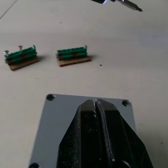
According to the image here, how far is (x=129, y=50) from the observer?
30.9cm

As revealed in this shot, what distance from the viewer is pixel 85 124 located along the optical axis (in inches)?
2.70

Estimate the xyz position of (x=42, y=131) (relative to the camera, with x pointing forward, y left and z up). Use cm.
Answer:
(13.5, 3.2, -3.6)

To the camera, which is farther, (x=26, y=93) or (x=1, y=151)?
(x=26, y=93)

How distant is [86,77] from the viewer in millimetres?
260

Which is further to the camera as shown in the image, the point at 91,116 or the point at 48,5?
the point at 48,5

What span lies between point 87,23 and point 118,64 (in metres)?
0.135

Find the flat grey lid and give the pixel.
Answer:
(69, 119)

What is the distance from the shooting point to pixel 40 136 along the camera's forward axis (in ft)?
0.435

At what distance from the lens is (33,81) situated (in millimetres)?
249

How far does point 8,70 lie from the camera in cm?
26.3

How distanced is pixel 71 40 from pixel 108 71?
9.8cm

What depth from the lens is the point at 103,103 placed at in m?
0.086

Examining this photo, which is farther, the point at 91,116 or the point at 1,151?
the point at 1,151

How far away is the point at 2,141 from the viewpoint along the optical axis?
0.186m

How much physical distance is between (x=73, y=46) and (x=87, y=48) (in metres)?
0.025

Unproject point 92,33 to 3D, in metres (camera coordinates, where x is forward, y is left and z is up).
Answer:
(0.341, -0.016, 0.094)
